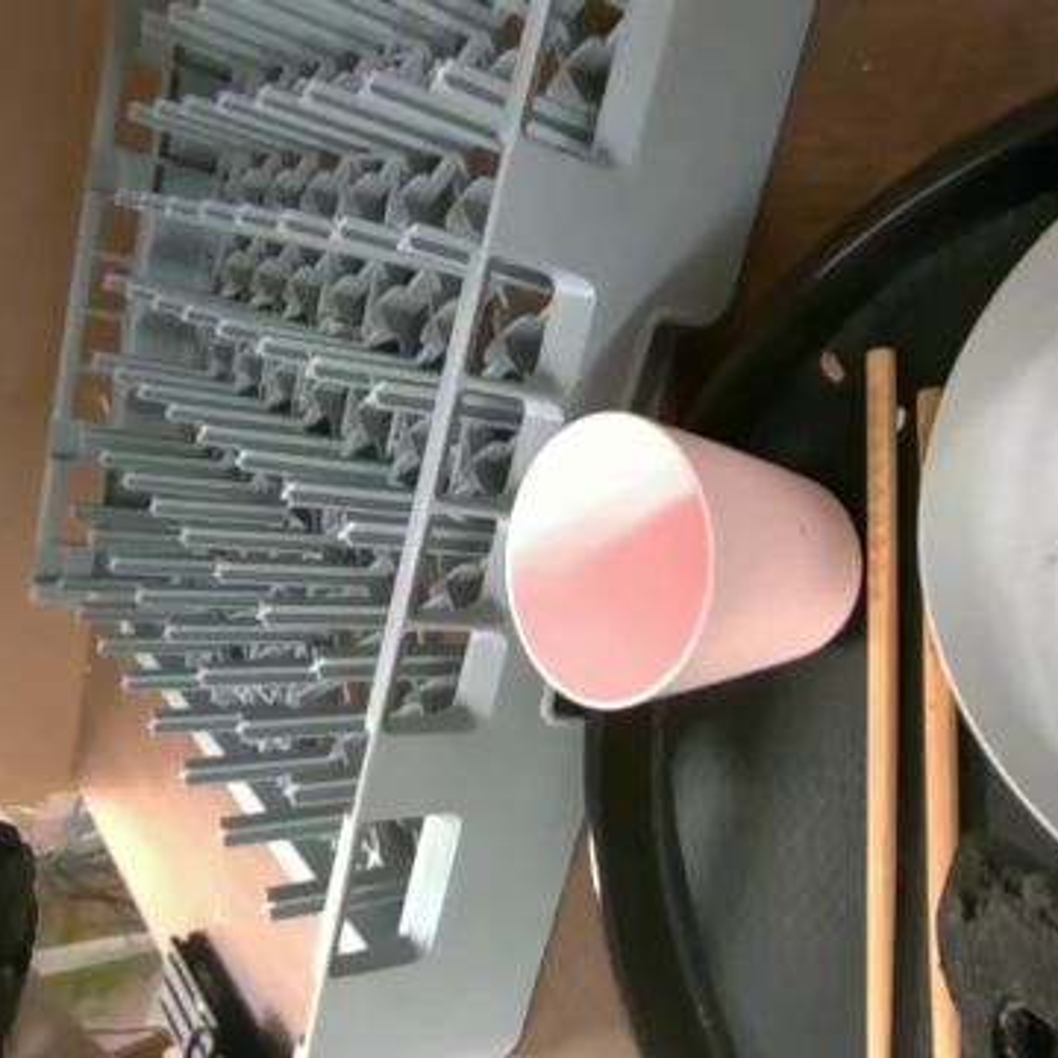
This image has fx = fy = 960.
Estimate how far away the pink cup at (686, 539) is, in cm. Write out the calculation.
True size ≈ 9.8 cm
Edges: (509, 588), (835, 499)
Size in pixels = sqrt((835 - 509)^2 + (588 - 499)^2) = 338 px
Distance = focal length * true size / size in pixels = 960 * 9.8 / 338 = 27.8 cm
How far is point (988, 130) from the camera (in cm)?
24.2
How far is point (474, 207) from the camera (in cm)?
42.4
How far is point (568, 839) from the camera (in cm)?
37.6
